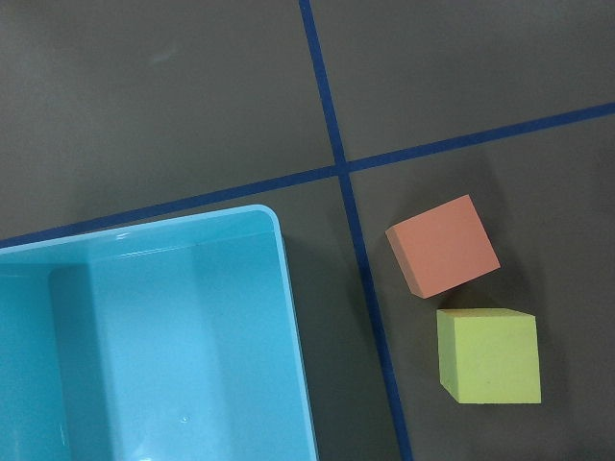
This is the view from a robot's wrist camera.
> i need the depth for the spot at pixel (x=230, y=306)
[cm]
~40.8 centimetres
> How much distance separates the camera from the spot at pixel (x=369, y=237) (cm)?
~40.5 centimetres
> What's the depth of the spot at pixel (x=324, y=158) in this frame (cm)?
~41.2 centimetres
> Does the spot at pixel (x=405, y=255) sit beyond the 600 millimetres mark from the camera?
No
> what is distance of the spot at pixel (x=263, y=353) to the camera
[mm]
~403 millimetres
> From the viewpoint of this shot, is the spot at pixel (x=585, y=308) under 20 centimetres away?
No
